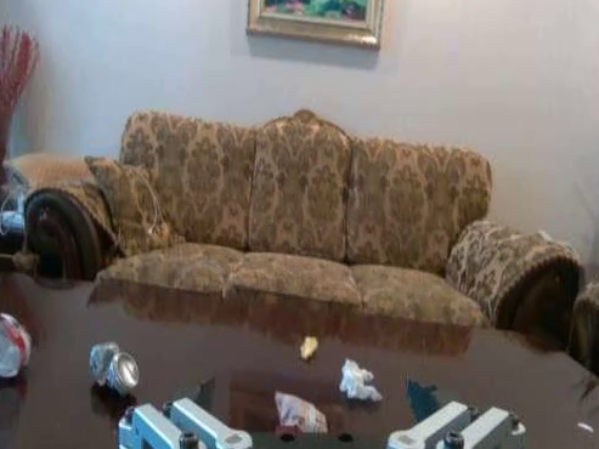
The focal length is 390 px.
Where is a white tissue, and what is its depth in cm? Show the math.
Position in the image: (357, 379)
Endpoints: (359, 399), (363, 369)
Span in the image = √((363 - 359)² + (399 - 369)²) = 30 px
Actual span ≈ 5.5 cm
Depth = focal length × actual span / span in the image = 390 × 5.5 / 30 = 71.5 cm
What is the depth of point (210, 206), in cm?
210.1
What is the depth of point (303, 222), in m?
2.090
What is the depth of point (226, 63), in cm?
234.4
